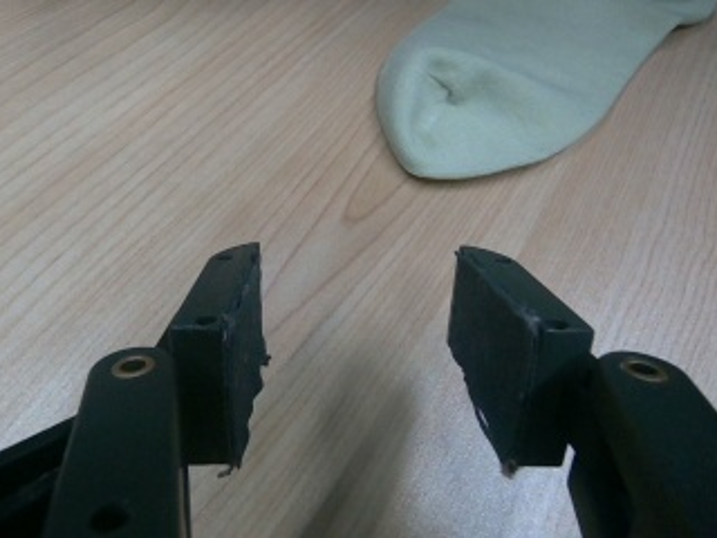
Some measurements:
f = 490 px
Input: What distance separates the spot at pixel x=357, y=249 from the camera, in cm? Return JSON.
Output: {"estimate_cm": 14.1}
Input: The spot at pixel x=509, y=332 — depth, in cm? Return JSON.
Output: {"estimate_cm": 8.0}
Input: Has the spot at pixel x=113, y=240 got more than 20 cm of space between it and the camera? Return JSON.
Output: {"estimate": false}
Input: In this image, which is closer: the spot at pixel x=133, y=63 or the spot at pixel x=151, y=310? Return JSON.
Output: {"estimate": "spot at pixel x=151, y=310"}
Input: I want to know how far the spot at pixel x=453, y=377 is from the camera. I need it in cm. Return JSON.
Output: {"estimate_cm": 12.4}
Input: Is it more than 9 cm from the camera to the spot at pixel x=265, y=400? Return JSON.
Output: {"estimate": true}
